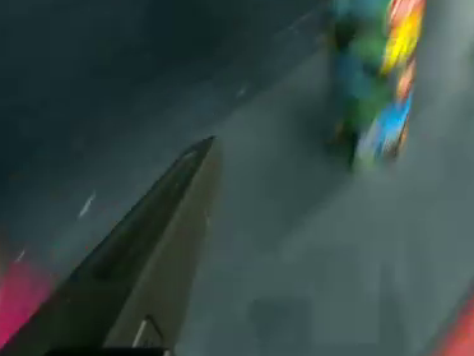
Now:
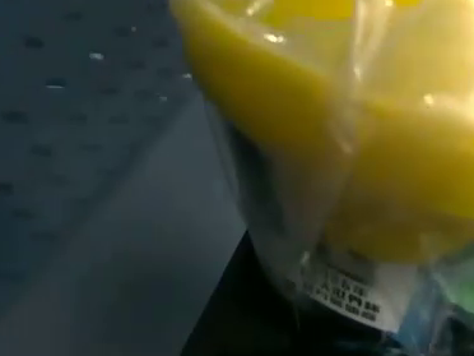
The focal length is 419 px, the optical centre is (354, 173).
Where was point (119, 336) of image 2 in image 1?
[305, 111]
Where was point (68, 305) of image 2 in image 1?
[284, 95]
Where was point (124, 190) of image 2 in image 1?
[318, 55]
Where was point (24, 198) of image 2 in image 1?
[280, 32]
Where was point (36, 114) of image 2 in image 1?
out of view
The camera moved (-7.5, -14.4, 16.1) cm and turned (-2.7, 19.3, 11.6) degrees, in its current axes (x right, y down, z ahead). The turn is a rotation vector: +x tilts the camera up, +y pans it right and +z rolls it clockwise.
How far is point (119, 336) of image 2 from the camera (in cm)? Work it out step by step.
Match in image 1: (305, 111)
Lens distortion: small
With the camera's turn undone = (305, 111) rotated by (2.7, -19.3, -11.6) degrees = (134, 111)
Parallax in y = 111 − 336 = -225 px
Pixels from centre = 111 − 173 = -62 px
Depth = (focal length × move down − pixels from centre × move ahead) / parallax = (419 × (-14.4) − (-62) × 16.1) / (-225) = (-6033.6 − (-998.2)) / (-225) = -5035.4 / (-225) = 22.4 cm
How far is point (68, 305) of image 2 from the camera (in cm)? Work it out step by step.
Match in image 1: (284, 95)
Lens distortion: small
With the camera's turn undone = (284, 95) rotated by (2.7, -19.3, -11.6) degrees = (104, 96)
Parallax in y = 96 − 305 = -209 px
Pixels from centre = 96 − 173 = -77 px
Depth = (focal length × move down − pixels from centre × move ahead) / parallax = (419 × (-14.4) − (-77) × 16.1) / (-209) = (-6033.6 − (-1239.7)) / (-209) = -4793.9 / (-209) = 22.9 cm
